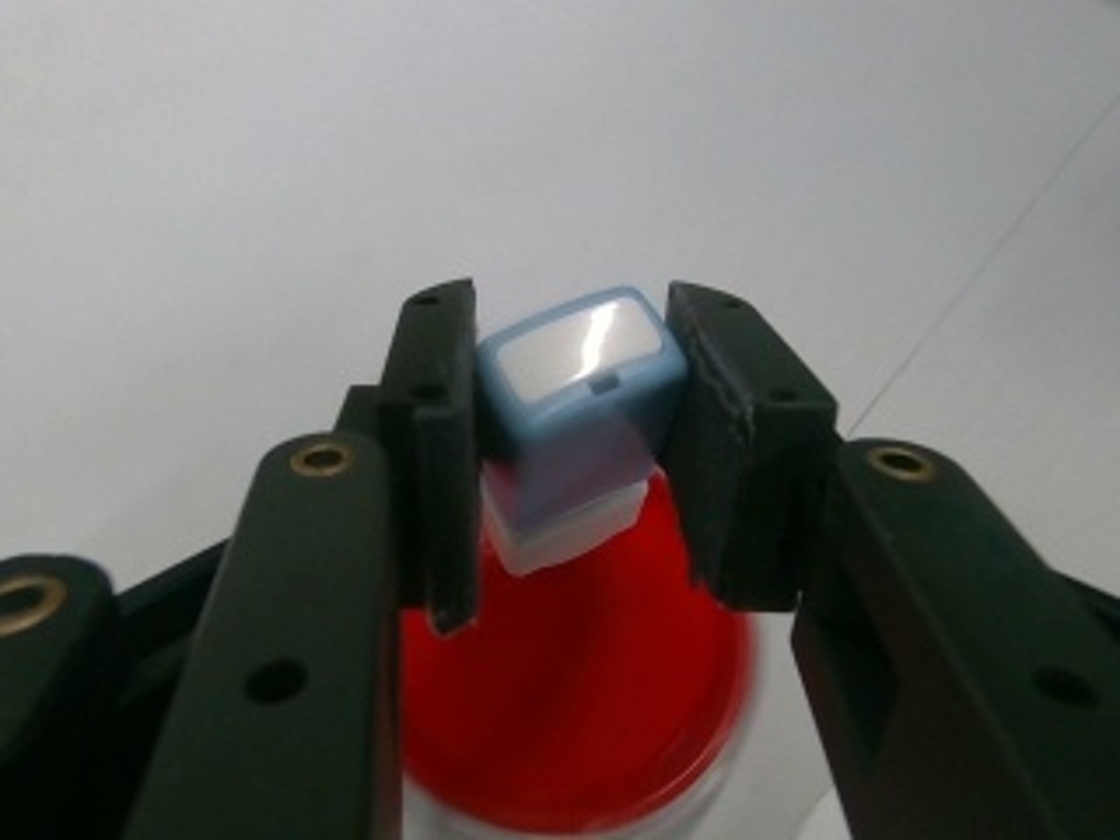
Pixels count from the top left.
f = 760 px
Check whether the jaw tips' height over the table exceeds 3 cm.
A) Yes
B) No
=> A
